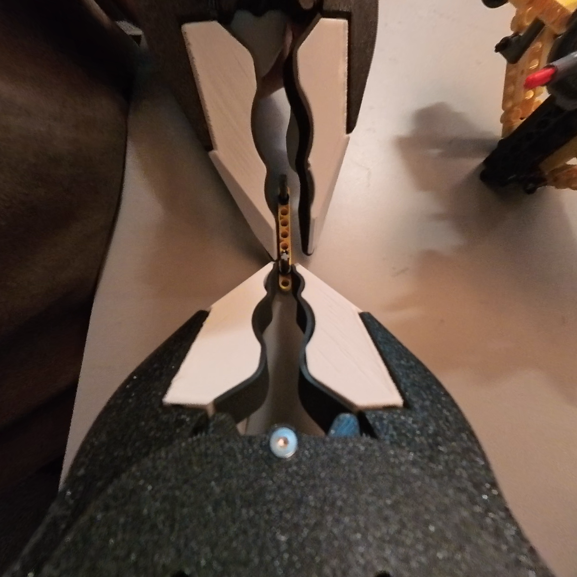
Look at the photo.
the beam at (x=284, y=225) z distance from camera ... 6.2 inches.
pixel (x=523, y=248) camera distance ... 6.3 inches.
pixel (x=61, y=120) observed depth ... 4.7 inches.
camera-to-pixel (x=286, y=270) distance ... 5.7 inches.
pixel (x=91, y=161) / the beam at (x=284, y=225) distance ... 4.6 inches.
pixel (x=531, y=97) to pixel (x=7, y=270) depth separation ... 2.1 inches.
estimated depth of pixel (x=91, y=161) ... 5.5 inches.
pixel (x=61, y=120) distance from pixel (x=286, y=270) ... 5.3 inches.
